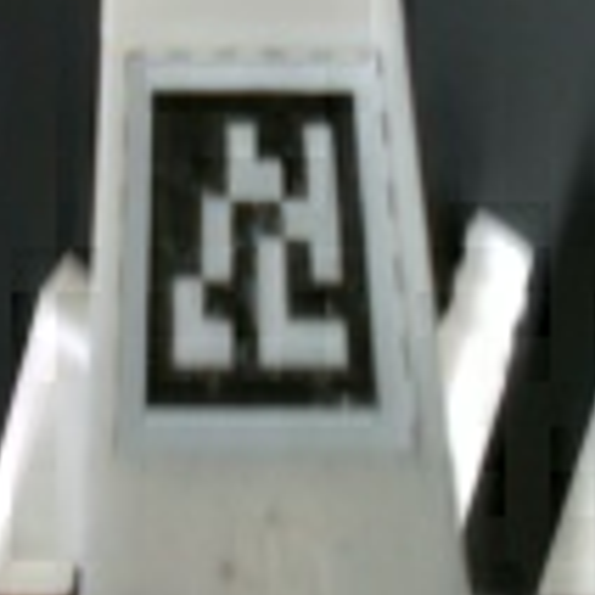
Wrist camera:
the depth at the surface at column 513, row 103? About 208 millimeters.
What's the spatial distance between the surface at column 507, row 440 and the surface at column 463, row 356? About 23 millimeters.
The surface at column 14, row 519 is how far from the camera? About 192 millimeters.
Could you tell me how far apart the surface at column 14, row 519 and the surface at column 519, row 530 really are? About 115 millimeters.
How far apart, point to point, are the surface at column 507, row 586 and the surface at column 552, row 87? About 66 millimeters.
